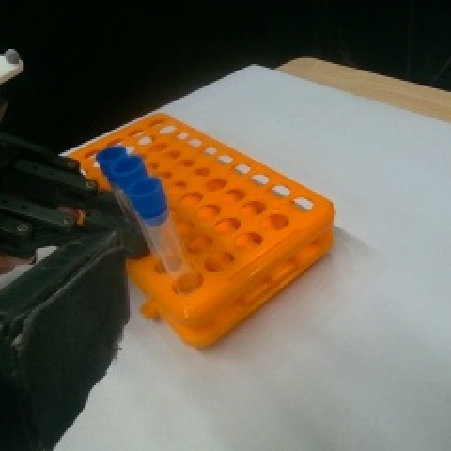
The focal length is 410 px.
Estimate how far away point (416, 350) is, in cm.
23.3
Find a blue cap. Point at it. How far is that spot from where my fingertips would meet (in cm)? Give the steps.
Where the fingertips would meet: at (307, 248), depth ≈ 11.2 cm
Blue cap: at (145, 192), depth ≈ 19.1 cm
Ahead = object depth − fingertip depth = 19.1 − 11.2 = 7.9 cm
Right of the fingertips ≈ -6.9 cm
Down from the fingertips ≈ -2.2 cm
Straight-line distance = √(ahead² + right² + down²) = √(7.9² + (-6.9)² + (-2.2)²) = 10.7 cm
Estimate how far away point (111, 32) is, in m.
1.011
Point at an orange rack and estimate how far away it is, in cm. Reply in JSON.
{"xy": [252, 220], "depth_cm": 26.5}
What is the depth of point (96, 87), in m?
1.030
